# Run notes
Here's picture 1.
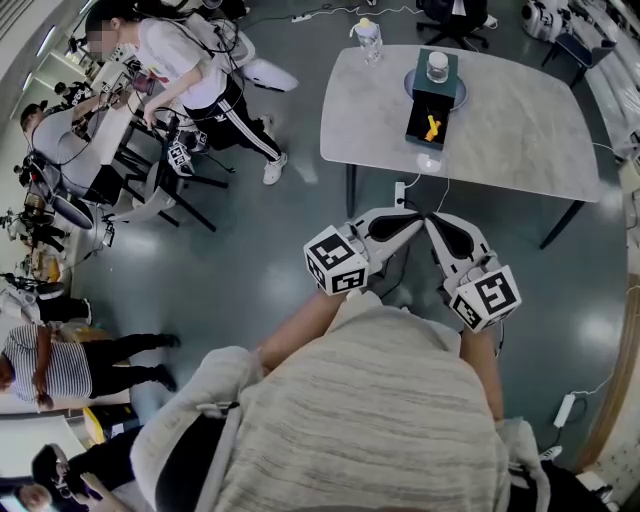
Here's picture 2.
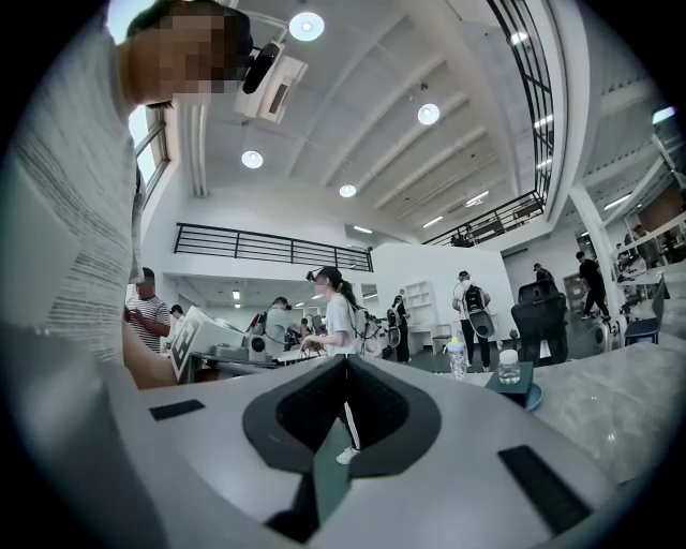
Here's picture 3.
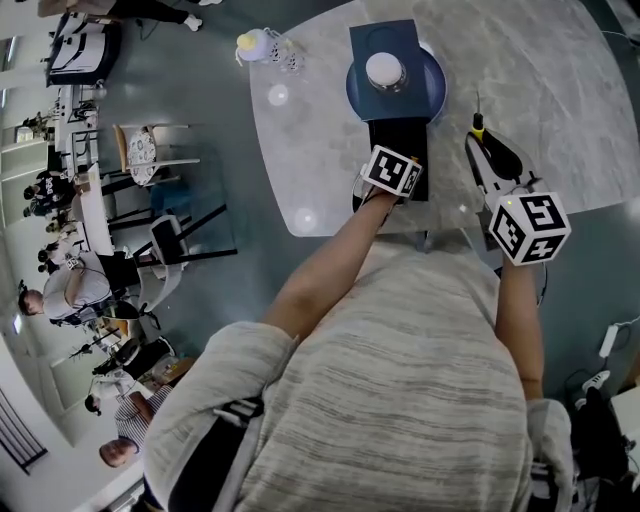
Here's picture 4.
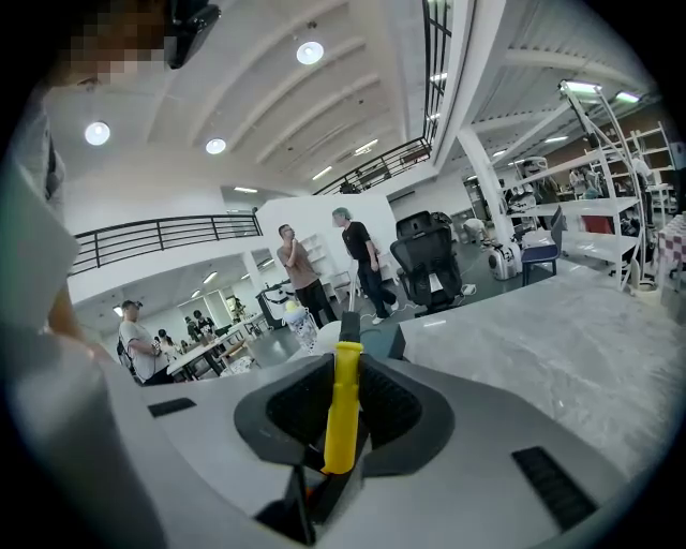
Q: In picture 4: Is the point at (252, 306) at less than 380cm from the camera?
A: No.
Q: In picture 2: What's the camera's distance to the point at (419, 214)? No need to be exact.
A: Around 767cm.
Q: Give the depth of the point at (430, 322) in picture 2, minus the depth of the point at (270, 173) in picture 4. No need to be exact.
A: -181cm.
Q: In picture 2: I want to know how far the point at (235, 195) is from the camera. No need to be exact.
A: Around 403cm.
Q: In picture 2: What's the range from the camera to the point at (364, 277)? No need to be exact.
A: Around 567cm.
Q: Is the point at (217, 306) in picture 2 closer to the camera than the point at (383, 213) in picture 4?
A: No.
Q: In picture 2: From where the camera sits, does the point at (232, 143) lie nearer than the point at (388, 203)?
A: Yes.
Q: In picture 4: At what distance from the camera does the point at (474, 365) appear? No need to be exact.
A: Around 27cm.
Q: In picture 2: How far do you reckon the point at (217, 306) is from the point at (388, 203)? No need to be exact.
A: Around 880cm.
